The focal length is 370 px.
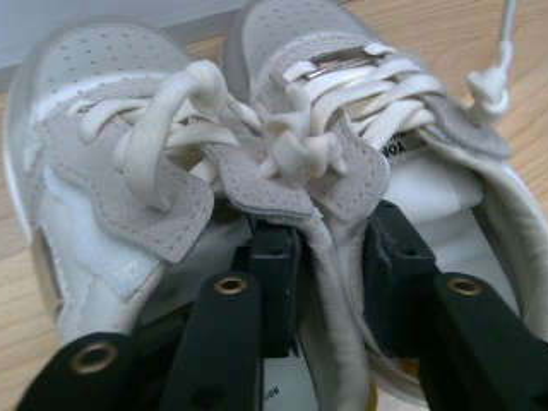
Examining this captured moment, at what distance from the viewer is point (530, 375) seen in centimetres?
4.8

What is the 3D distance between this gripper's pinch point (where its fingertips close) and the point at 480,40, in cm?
15.1

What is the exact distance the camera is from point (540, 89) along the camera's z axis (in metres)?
0.179

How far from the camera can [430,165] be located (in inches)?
4.07

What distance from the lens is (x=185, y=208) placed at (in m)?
0.083

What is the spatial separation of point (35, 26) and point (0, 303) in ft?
0.383

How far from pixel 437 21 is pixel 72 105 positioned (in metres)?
0.179

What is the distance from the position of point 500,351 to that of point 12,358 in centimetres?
14.8

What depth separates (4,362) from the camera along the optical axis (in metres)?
0.129

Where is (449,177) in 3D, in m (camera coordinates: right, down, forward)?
(0.049, -0.008, 0.102)

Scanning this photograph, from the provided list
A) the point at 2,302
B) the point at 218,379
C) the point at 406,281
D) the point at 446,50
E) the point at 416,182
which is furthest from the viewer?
the point at 446,50

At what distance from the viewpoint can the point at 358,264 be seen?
0.293 feet

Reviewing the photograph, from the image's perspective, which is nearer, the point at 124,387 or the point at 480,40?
the point at 124,387

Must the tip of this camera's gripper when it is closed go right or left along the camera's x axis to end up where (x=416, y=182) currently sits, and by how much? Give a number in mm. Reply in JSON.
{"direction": "right", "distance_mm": 26}

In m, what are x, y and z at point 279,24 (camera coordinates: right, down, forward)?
(0.002, -0.065, 0.133)

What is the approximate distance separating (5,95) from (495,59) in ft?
0.753

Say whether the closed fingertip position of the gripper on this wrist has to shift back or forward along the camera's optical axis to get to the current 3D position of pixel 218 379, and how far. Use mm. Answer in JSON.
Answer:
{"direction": "back", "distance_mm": 62}

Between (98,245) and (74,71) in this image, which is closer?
(98,245)

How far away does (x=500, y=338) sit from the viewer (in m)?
0.055

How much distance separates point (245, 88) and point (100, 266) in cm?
6.7

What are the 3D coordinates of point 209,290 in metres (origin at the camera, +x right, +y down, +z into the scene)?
(-0.012, 0.016, 0.070)

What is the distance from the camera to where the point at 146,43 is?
124 mm

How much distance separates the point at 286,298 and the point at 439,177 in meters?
0.058

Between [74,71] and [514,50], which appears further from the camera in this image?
[514,50]

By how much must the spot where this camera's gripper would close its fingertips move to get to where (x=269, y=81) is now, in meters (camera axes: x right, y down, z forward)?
(-0.016, -0.044, -0.002)

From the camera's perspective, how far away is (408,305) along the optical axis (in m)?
0.074

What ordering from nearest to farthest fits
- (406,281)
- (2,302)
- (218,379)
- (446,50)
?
(218,379)
(406,281)
(2,302)
(446,50)
